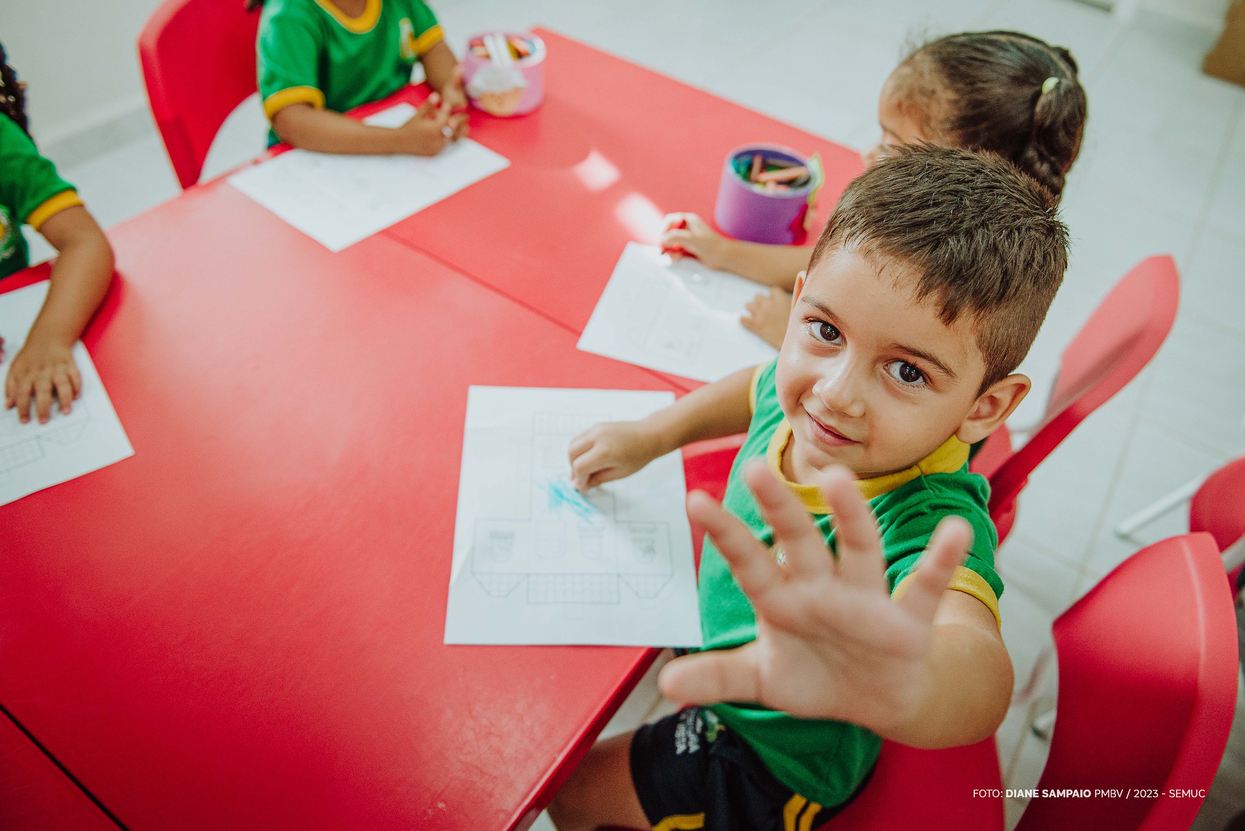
how long is the white paper worksheet @ 361,183
Give it in cm. Just the number.
Answer:
30.2
